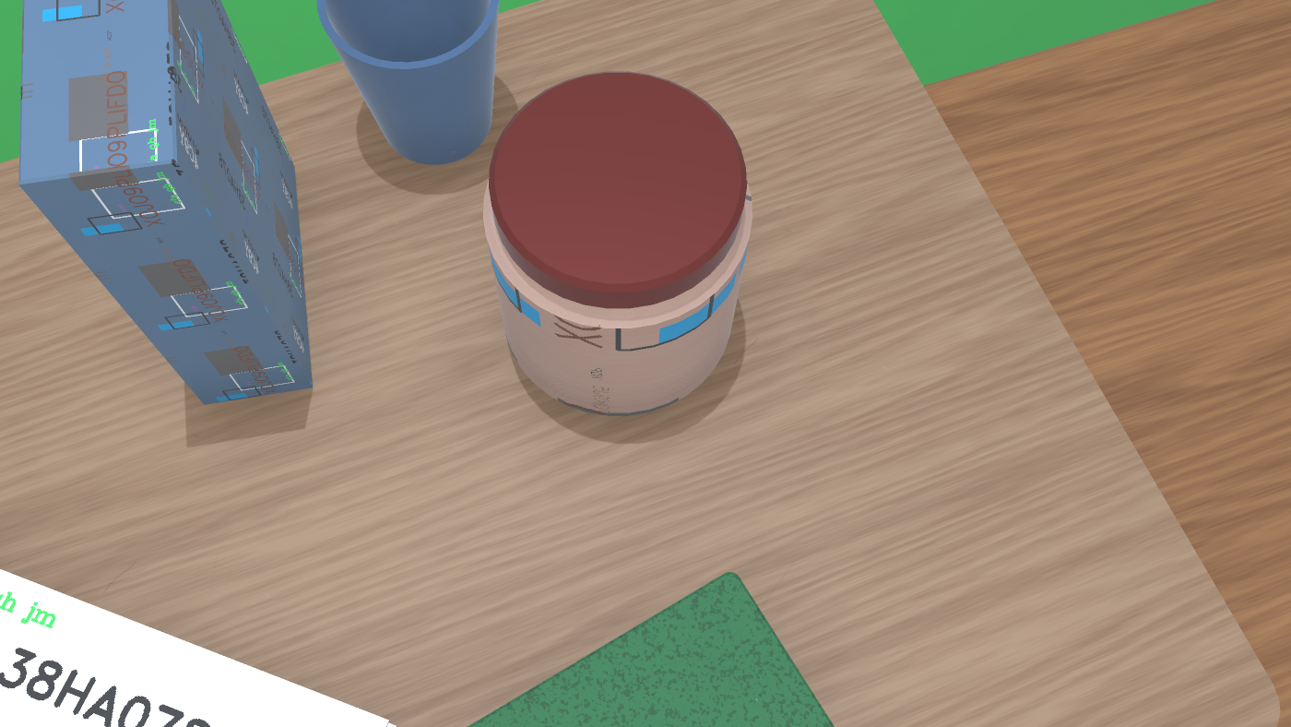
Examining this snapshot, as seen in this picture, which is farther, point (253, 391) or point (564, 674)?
point (253, 391)

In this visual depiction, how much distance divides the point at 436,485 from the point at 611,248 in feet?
0.42

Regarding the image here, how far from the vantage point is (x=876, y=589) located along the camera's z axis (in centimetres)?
43.6

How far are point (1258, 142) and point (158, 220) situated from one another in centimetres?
43.5

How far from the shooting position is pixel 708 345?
1.408ft

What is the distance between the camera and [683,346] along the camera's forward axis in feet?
1.35

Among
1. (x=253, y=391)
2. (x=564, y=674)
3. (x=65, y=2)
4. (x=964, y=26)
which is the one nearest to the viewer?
(x=65, y=2)

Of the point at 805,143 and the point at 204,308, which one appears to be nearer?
the point at 204,308

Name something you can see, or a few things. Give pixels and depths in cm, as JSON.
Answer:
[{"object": "box", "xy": [170, 184], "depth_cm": 32.8}]

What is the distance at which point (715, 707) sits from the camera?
383 mm

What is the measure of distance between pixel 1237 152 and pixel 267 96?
40.8 cm

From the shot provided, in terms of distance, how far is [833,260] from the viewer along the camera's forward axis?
1.604 ft

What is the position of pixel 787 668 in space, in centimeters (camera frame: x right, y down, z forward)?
(4.5, 9.6, 38.8)

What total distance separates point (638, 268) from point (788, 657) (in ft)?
0.43

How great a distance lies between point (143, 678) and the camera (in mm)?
404

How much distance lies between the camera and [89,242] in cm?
34.6

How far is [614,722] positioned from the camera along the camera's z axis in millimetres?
380

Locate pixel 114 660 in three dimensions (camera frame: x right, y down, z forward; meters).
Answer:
(-0.176, 0.098, 0.406)
